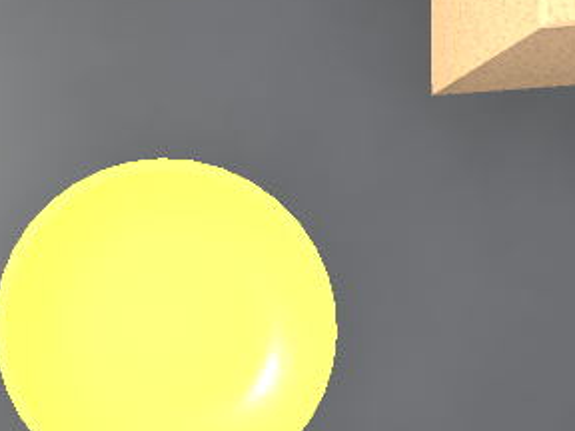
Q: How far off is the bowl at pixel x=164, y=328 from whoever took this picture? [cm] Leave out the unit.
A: 17.1
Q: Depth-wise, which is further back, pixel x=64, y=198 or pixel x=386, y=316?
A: pixel x=386, y=316
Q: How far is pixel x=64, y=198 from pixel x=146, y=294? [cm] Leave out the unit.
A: 3.6
